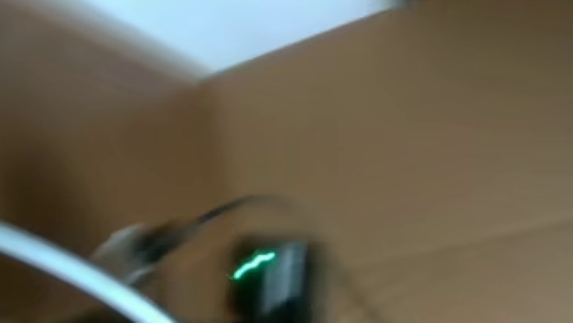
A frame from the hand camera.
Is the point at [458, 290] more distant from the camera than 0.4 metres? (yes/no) yes
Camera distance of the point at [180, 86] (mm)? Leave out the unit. 961
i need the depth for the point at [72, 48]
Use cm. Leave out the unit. 69.7
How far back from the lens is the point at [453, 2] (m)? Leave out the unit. 0.960
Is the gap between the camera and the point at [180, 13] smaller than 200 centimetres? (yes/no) yes
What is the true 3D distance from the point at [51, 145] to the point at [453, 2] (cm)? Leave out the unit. 67.5
